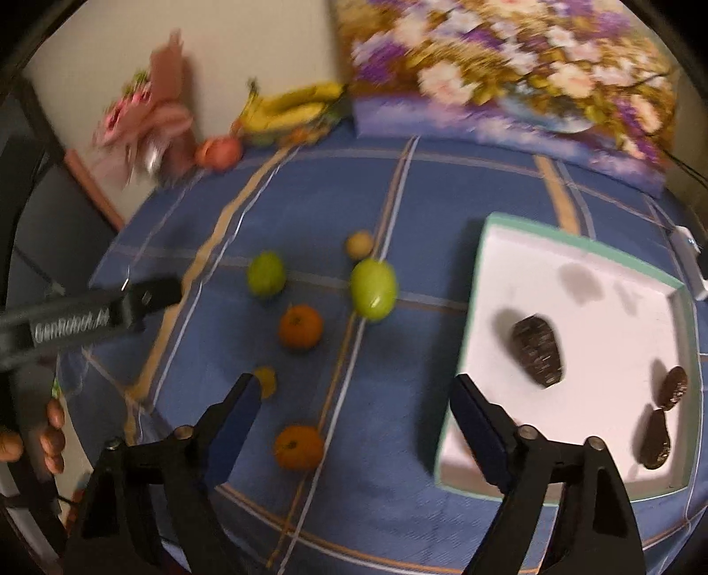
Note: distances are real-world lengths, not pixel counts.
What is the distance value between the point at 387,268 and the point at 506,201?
178 mm

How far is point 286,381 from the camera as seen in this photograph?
0.705ft

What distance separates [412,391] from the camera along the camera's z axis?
0.192 meters

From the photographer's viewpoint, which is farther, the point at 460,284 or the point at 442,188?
the point at 442,188

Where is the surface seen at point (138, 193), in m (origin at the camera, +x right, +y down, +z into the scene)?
(-0.571, -0.293, 0.510)

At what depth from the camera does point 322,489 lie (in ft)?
0.538

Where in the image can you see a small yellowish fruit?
(266,381)

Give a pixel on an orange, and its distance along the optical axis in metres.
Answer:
(300,326), 0.209 metres

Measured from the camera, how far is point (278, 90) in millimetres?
407

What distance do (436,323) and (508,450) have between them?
0.158 metres

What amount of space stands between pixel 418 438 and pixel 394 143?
395mm

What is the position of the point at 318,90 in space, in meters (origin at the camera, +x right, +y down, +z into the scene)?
(-0.057, -0.357, 0.348)

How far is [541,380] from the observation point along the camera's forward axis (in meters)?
0.156

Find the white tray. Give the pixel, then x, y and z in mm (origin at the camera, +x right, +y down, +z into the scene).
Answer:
[575, 252], at (226, -51, 202)

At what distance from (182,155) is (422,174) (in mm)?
502

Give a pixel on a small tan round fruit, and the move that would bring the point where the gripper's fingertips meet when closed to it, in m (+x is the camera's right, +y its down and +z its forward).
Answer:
[359, 244], offset (0.006, -0.092, 0.122)

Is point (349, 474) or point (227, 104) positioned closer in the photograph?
point (349, 474)

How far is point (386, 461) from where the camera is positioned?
0.555 ft

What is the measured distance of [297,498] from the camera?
163 mm

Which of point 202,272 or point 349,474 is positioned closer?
point 349,474

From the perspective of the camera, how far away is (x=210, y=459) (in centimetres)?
6.0
